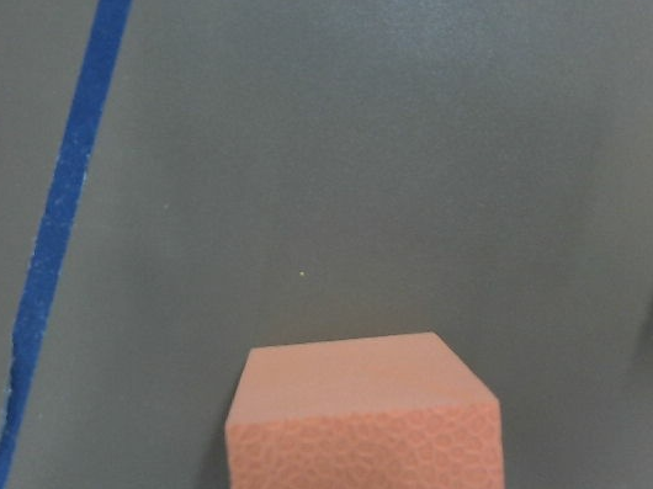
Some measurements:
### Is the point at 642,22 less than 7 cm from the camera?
no

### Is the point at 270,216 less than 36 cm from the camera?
yes

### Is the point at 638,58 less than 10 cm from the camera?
no

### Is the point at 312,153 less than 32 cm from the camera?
yes

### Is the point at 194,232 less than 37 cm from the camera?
yes

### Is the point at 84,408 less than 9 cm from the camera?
no

